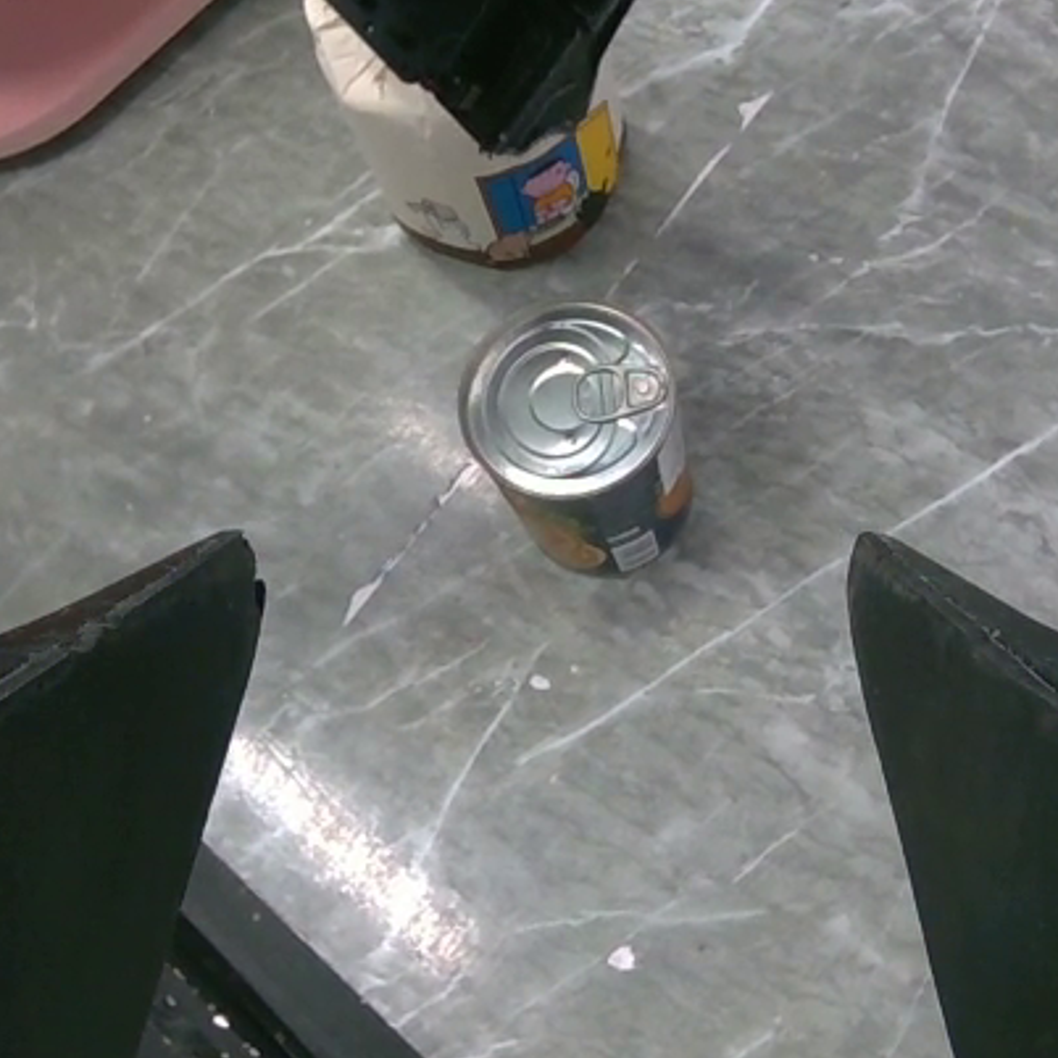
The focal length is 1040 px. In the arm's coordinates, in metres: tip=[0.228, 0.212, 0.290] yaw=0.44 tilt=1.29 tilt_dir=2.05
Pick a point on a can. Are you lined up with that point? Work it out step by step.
Can: pixel (580, 438)
Spot straight below the gripper: (696, 761)
Offset right in the picture ≈ -0.027 m
Offset up in the picture ≈ 0.093 m
Picture right, in the arm's axes = (cos(yaw), sin(yaw)) = (cos(0.44), sin(0.44)) = (0.905, 0.426)
Picture up, in the arm's axes = (-sin(yaw), cos(yaw)) = (-0.426, 0.905)
Move = offset right × picture right + offset up × picture up = -0.027 × (0.905, 0.426) + 0.093 × (-0.426, 0.905) = (-0.064, 0.073) m
Target = tip + move = (0.228, 0.212) + (-0.064, 0.073) = (0.164, 0.285) m
Length of the move = √((-0.064)² + 0.073²) = 0.097 m
Lined up (within 0.02 m)? 0.097 ≥ 0.02, so no
